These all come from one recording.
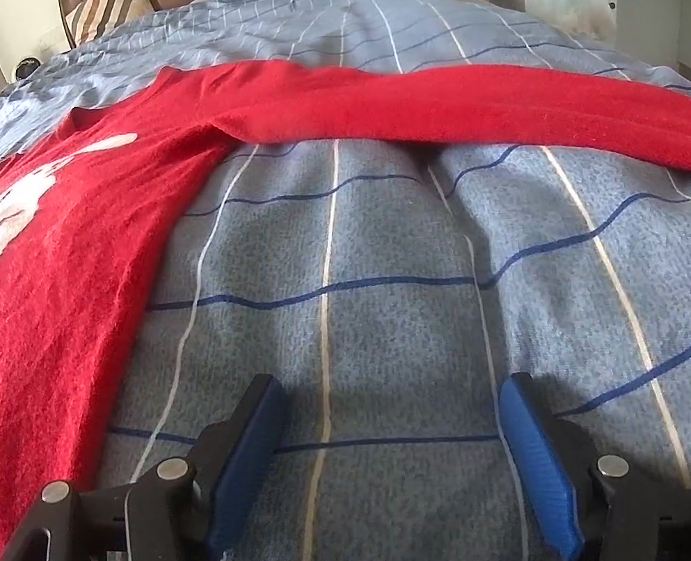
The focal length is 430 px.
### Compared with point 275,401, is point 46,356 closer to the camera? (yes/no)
No

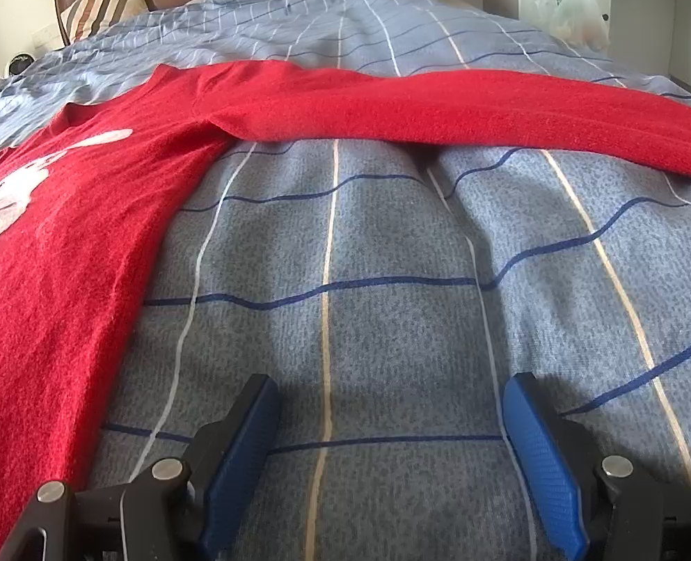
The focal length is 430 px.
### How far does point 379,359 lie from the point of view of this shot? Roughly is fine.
Around 10 cm

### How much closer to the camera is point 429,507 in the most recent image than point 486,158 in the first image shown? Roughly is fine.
9 cm

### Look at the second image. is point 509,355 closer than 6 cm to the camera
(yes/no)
No

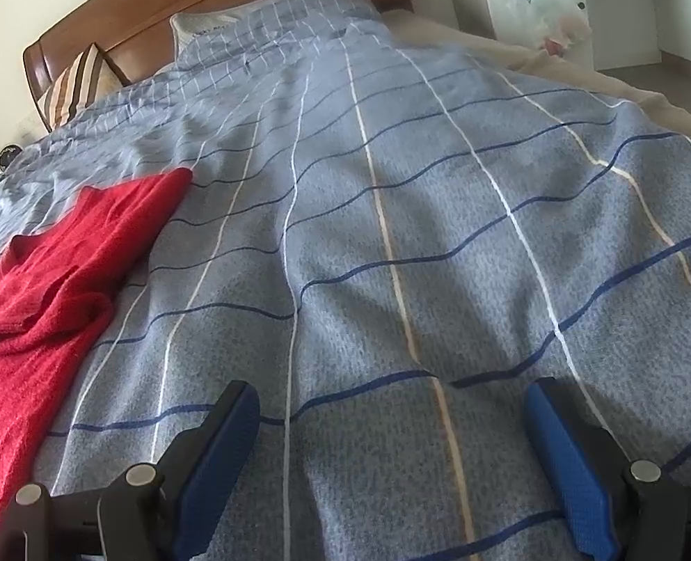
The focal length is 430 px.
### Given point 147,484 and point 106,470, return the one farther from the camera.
Point 106,470

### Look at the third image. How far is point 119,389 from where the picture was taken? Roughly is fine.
Around 15 cm

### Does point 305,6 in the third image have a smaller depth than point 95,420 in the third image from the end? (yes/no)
No

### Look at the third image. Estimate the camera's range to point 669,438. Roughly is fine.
Around 8 cm

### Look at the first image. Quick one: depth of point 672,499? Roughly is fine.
Around 5 cm

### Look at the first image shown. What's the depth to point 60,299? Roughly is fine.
Around 14 cm

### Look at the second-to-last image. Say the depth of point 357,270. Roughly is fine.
Around 13 cm

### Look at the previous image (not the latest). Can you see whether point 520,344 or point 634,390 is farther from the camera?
Point 520,344

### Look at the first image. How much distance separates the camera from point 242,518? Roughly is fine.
Around 7 cm

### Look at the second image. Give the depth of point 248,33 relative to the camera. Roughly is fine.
Around 61 cm

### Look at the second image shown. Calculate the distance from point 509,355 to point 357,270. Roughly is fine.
Around 5 cm

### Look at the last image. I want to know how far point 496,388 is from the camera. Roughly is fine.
Around 10 cm

